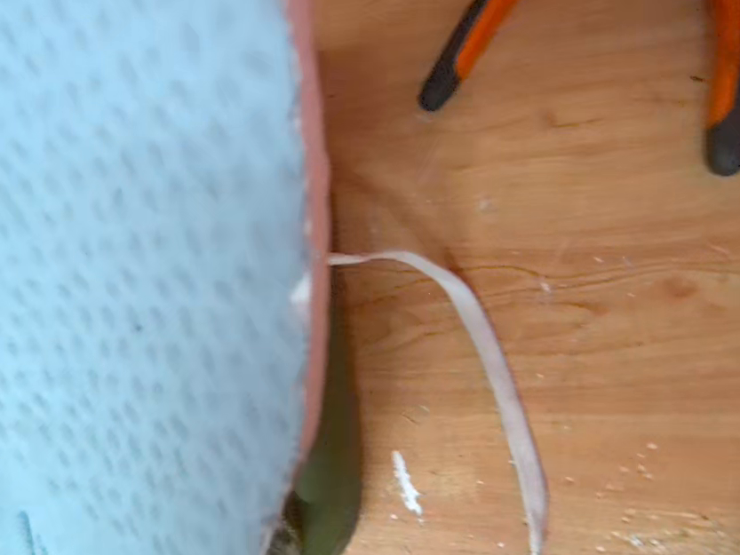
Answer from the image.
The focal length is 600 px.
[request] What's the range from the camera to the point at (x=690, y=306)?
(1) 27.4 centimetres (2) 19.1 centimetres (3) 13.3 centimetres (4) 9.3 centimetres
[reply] 1
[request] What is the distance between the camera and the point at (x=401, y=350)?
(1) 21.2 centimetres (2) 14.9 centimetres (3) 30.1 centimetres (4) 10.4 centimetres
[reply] 3
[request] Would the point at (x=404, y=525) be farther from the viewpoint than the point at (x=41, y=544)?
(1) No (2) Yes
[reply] 2
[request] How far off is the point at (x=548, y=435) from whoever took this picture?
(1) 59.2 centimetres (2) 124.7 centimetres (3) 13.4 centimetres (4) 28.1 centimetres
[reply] 4
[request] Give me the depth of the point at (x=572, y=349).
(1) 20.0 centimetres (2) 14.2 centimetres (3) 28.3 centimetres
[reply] 3
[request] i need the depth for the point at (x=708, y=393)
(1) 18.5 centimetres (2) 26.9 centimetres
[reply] 2
